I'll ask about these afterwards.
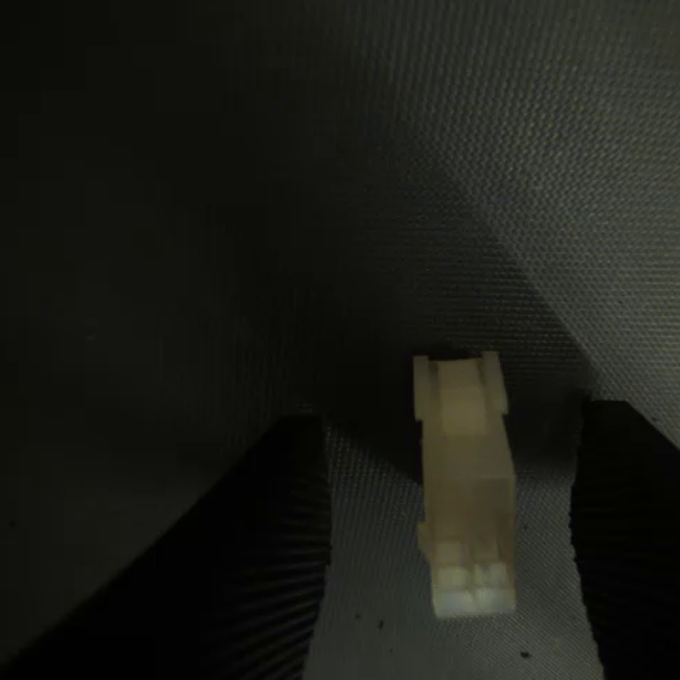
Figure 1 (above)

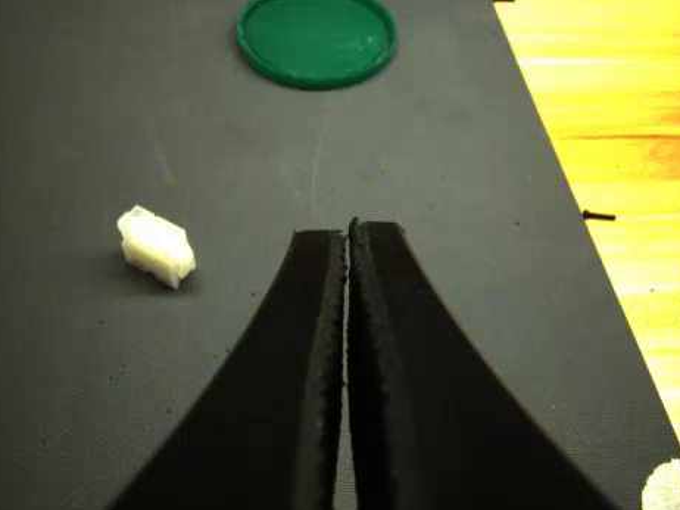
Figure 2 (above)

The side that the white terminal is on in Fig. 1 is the right.
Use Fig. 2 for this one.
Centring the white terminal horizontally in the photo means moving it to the right.
